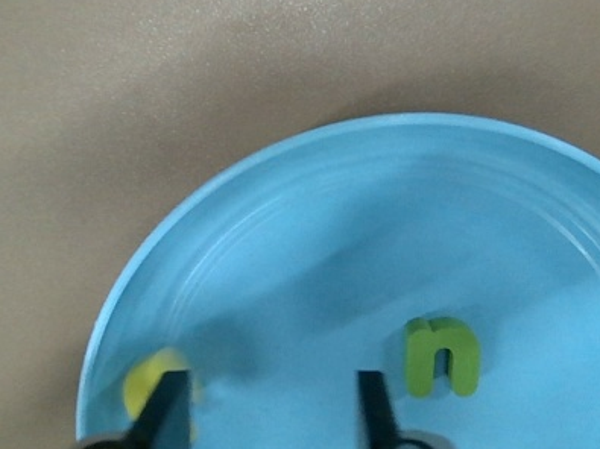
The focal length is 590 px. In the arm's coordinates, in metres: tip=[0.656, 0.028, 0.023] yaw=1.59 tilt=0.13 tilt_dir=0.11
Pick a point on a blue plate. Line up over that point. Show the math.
Blue plate: at (289, 275)
Spot straight below the gripper: (275, 358)
Error right in the picture: about 0.006 m
Error up in the picture: about 0.028 m
Picture right, in the arm's axes = (cos(yaw), sin(yaw)) = (cos(1.59), sin(1.59)) = (-0.019, 1.000)
Picture up, in the arm's axes = (-sin(yaw), cos(yaw)) = (-1.000, -0.019)
Move = error right * picture right + error up * picture up = 0.006 * (-0.019, 1.000) + 0.028 * (-1.000, -0.019) = (-0.028, 0.005) m
New position = tip + move = (0.656, 0.028) + (-0.028, 0.005) = (0.628, 0.033) m
Length of the move = sqrt((-0.028)^2 + 0.005^2) = 0.028 m
Already lined up (within 0.02 m)? 0.028 >= 0.02, so no
